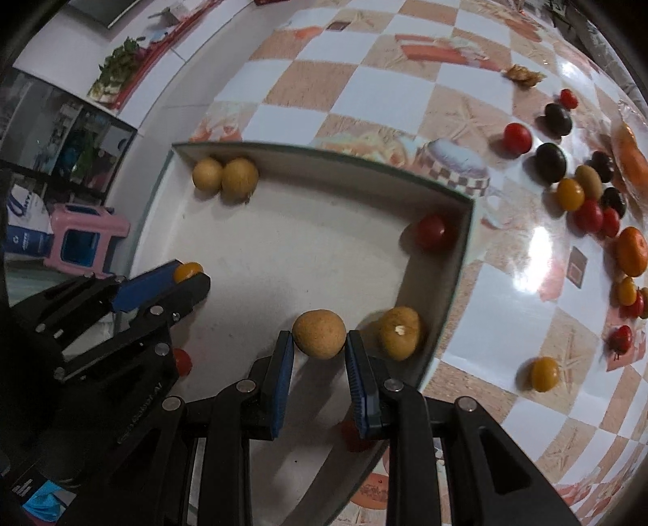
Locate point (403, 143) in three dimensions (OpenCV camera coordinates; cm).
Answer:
(5.7, -8.8, 14.2)

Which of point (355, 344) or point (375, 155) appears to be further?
point (375, 155)

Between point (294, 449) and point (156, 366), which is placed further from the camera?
point (294, 449)

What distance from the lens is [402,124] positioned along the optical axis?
14.2 cm

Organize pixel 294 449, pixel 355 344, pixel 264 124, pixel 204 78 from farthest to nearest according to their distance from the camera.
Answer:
pixel 204 78
pixel 264 124
pixel 294 449
pixel 355 344

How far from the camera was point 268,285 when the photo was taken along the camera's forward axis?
15.4 cm

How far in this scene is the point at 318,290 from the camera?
0.477 feet

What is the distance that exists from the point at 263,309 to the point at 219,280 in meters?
0.040

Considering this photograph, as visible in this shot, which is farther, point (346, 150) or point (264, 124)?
point (264, 124)

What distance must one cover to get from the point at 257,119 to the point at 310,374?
7.79 inches

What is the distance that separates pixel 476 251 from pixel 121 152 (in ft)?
5.788

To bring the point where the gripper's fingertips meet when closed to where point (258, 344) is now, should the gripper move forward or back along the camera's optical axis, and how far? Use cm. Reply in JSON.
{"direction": "forward", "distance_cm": 2.2}

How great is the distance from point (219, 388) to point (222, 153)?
0.166 meters

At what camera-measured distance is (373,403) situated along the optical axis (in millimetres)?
70

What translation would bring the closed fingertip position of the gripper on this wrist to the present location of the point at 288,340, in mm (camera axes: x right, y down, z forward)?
(-14, -7, -18)

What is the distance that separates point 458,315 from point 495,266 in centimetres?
3.8

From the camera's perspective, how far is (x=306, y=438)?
0.450 feet

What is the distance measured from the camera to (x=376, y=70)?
150 millimetres

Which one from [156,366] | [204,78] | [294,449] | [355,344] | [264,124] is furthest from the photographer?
[204,78]

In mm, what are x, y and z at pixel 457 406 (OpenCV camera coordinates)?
(43, 40, 60)

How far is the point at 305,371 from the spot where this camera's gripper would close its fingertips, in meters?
0.026

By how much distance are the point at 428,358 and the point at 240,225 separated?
0.463 feet

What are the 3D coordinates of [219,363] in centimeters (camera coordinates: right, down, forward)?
(-6.9, 6.1, 15.8)

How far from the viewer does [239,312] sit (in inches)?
6.20

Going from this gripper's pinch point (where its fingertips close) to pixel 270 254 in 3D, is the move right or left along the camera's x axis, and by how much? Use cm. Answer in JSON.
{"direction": "left", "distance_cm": 3.1}

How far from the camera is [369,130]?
0.487 ft

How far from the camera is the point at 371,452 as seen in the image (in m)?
0.107
